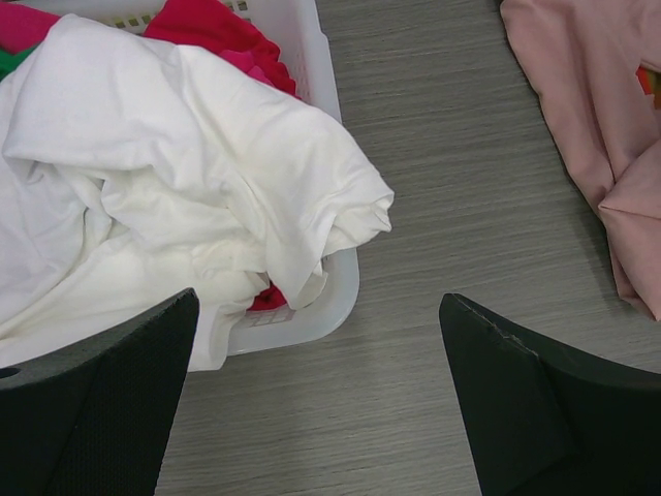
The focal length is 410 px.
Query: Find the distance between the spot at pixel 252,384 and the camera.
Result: 331 millimetres
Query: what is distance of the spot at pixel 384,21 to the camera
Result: 400 millimetres
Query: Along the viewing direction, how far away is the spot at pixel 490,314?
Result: 119 millimetres
